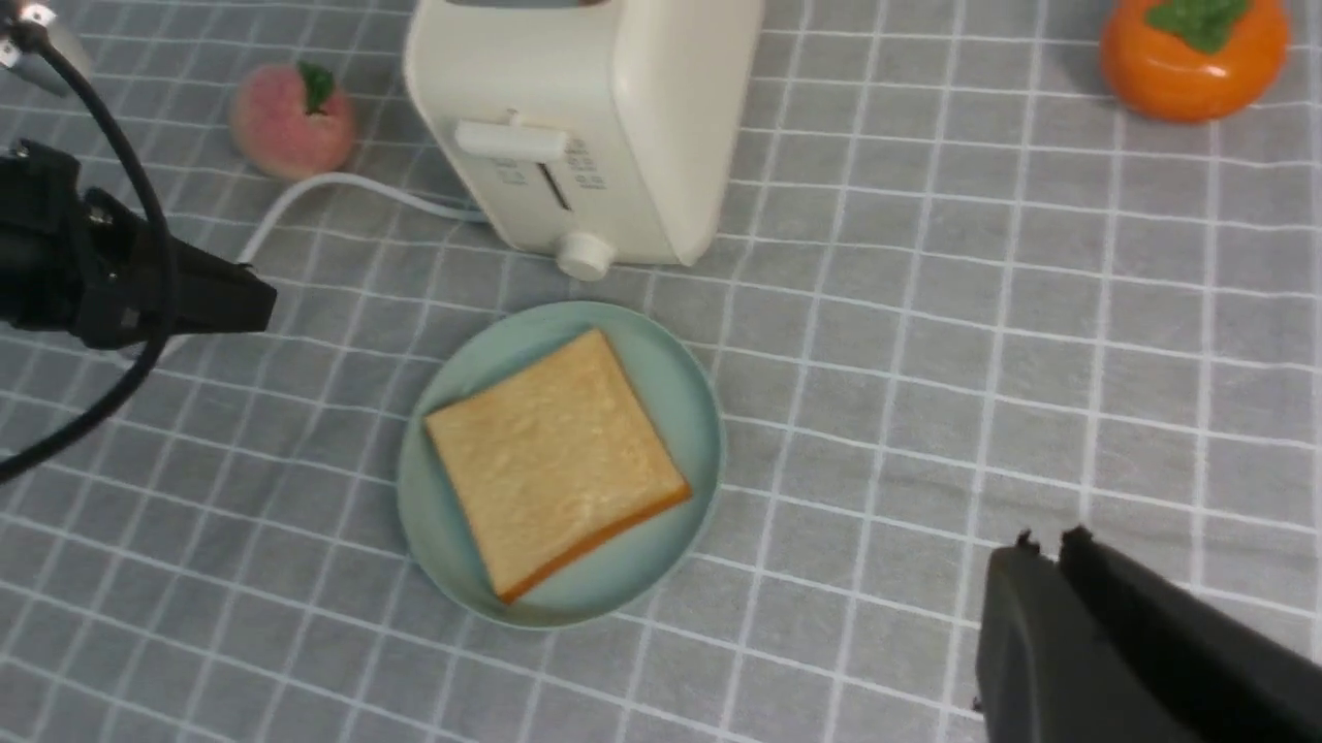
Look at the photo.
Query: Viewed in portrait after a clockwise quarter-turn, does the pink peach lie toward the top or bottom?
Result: top
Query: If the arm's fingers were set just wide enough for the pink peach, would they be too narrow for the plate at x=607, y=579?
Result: yes
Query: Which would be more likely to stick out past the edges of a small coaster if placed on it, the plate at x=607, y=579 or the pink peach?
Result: the plate
